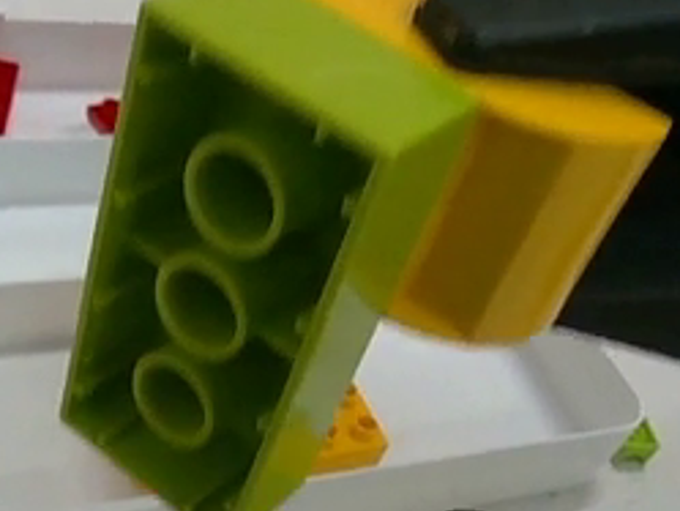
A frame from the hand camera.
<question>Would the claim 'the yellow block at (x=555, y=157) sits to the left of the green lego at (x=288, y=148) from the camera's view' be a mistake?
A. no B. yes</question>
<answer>B</answer>
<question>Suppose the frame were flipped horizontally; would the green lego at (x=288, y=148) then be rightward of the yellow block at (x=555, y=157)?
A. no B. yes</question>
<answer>B</answer>
